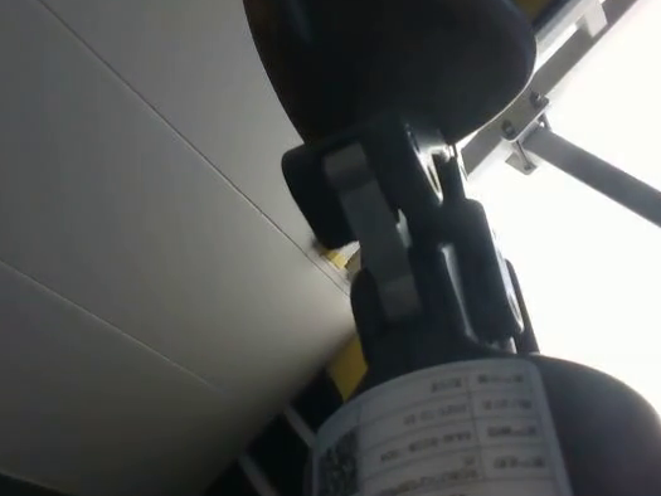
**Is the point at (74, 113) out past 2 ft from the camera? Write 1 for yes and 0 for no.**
1

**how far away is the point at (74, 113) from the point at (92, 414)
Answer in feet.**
Between the point at (92, 414) and the point at (74, 113), the distance is 2.8 ft.

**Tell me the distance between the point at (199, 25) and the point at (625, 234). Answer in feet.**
The actual distance between the point at (199, 25) and the point at (625, 234) is close to 3.2 ft.

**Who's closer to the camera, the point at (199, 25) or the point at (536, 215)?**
For the point at (199, 25) versus the point at (536, 215), closer to the camera is the point at (199, 25).

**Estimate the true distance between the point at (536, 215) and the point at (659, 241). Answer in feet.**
The point at (536, 215) and the point at (659, 241) sit about 0.9 ft from each other.

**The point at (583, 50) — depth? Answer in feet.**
The camera's distance to the point at (583, 50) comes out to 5.3 ft.

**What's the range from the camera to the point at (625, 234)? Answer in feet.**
The z-distance from the camera to the point at (625, 234) is 5.4 ft.

